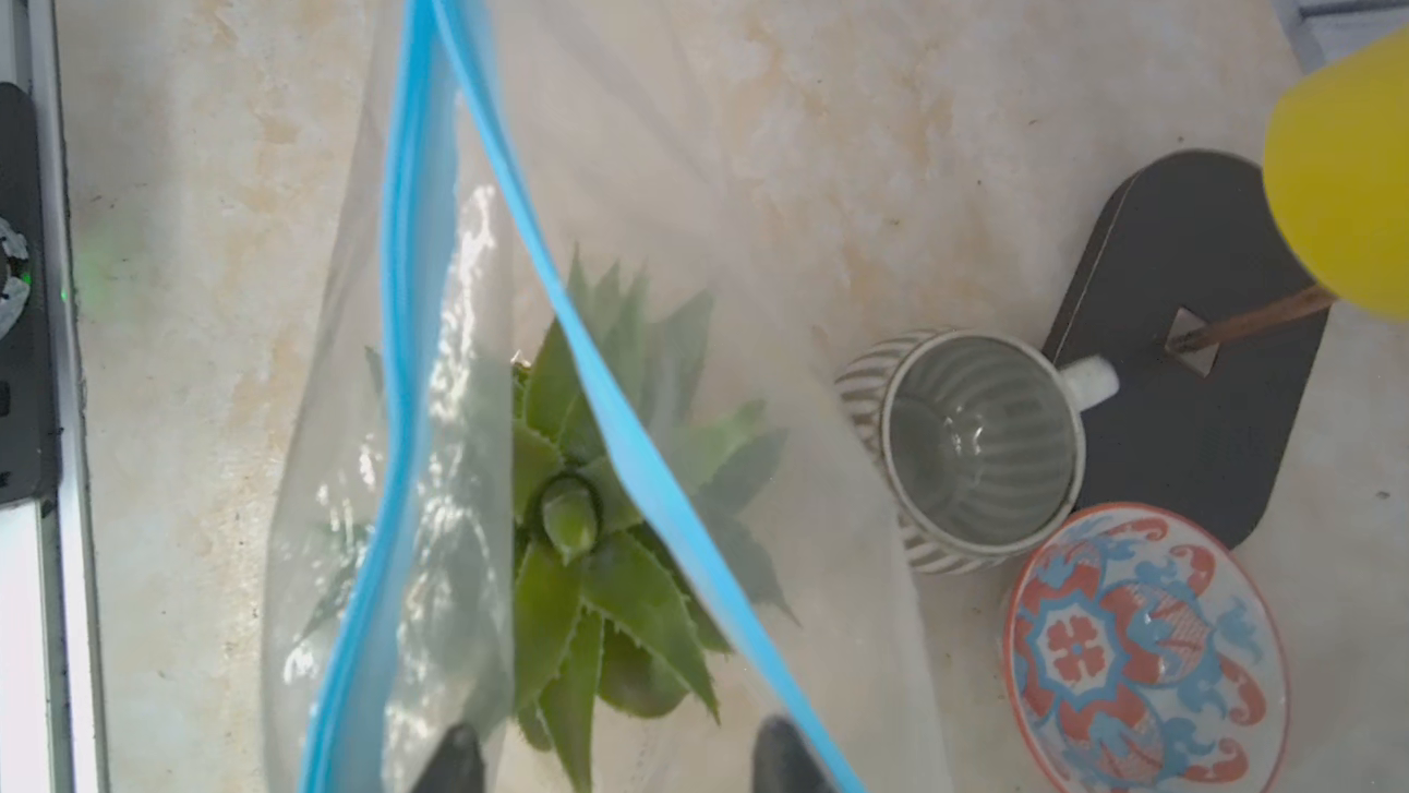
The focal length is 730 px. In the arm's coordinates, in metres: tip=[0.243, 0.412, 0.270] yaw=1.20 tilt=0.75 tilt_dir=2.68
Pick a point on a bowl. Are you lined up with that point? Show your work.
Bowl: at (1142, 653)
Where the gripper would land if it went straight down: (583, 606)
Offset right in the image ≈ 0.252 m
Offset up in the image ≈ -0.017 m
Image right, in the arm's axes = (cos(yaw), sin(yaw)) = (cos(1.20), sin(1.20)) = (0.362, 0.932)
Image up, in the arm's axes = (-sin(yaw), cos(yaw)) = (-0.932, 0.362)
Move = offset right × image right + offset up × image up = 0.252 × (0.362, 0.932) + (-0.017) × (-0.932, 0.362) = (0.107, 0.229) m
Target = tip + move = (0.243, 0.412) + (0.107, 0.229) = (0.350, 0.641) m
Distance to move = √(0.107² + 0.229²) = 0.253 m
Lined up (within 0.02 m)? 0.253 ≥ 0.02, so no
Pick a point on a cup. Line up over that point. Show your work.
Cup: at (960, 404)
Where the gripper would land if it went straight down: (583, 606)
Offset right in the image ≈ 0.169 m
Offset up in the image ≈ 0.083 m
Image right, in the arm's axes = (cos(yaw), sin(yaw)) = (cos(1.20), sin(1.20)) = (0.362, 0.932)
Image up, in the arm's axes = (-sin(yaw), cos(yaw)) = (-0.932, 0.362)
Move = offset right × image right + offset up × image up = 0.169 × (0.362, 0.932) + 0.083 × (-0.932, 0.362) = (-0.016, 0.188) m
Target = tip + move = (0.243, 0.412) + (-0.016, 0.188) = (0.227, 0.600) m
Distance to move = √((-0.016)² + 0.188²) = 0.189 m
Lined up before moving (within 0.02 m)? 0.189 ≥ 0.02, so no
